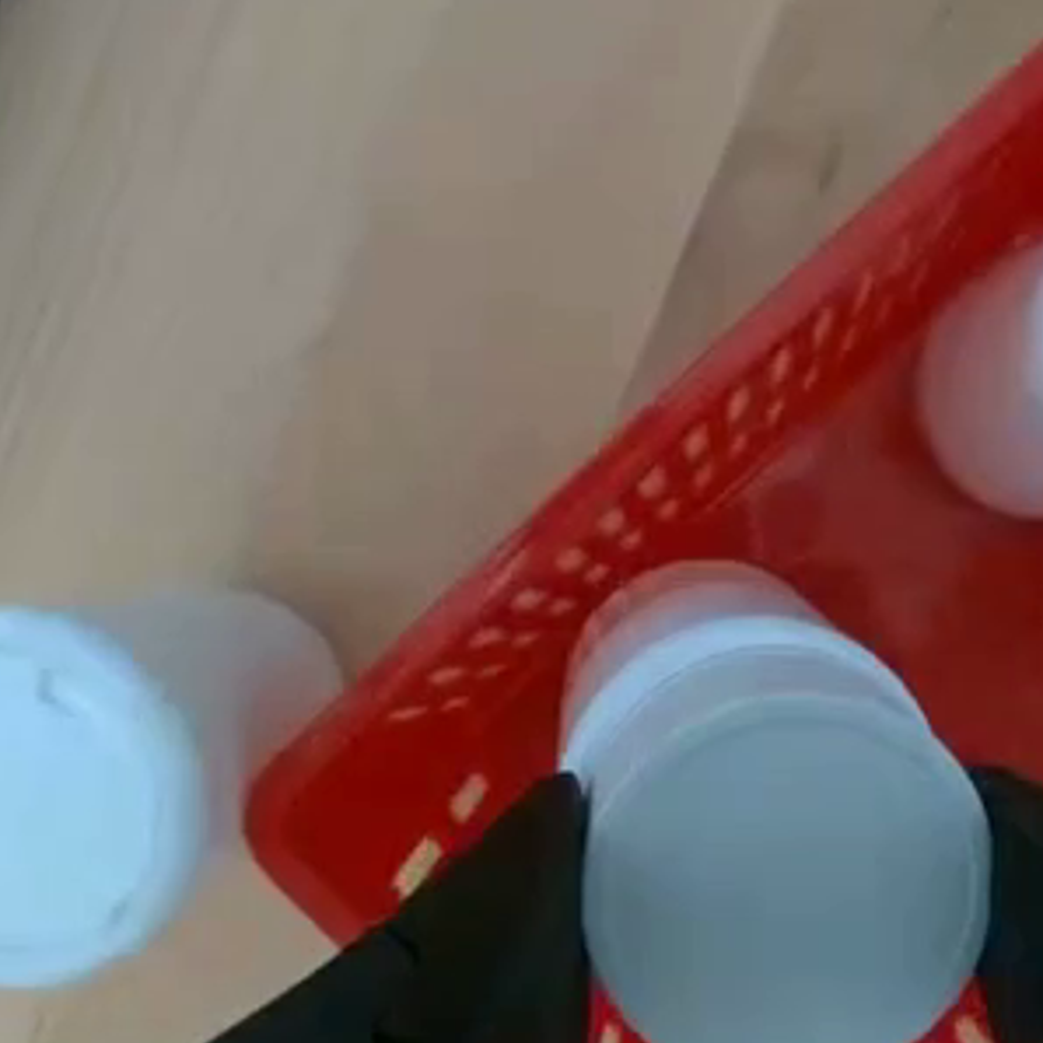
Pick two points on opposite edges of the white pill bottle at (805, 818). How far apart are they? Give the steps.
Actual size ≈ 3.1 cm
Edges: (584, 850), (976, 794)
Apparent size = sqrt((976 - 584)^2 + (850 - 794)^2) = 396 px
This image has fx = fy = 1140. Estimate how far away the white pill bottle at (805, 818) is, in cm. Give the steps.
Distance from the camera = focal length * actual size / apparent size = 1140 * 3.1 / 396 = 8.9 cm
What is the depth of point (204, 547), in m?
0.177
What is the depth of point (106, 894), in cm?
11.3
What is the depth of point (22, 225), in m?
0.172
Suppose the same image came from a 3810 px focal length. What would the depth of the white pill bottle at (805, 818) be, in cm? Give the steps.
Distance from the camera = focal length * actual size / apparent size = 3810 * 3.1 / 396 = 29.8 cm
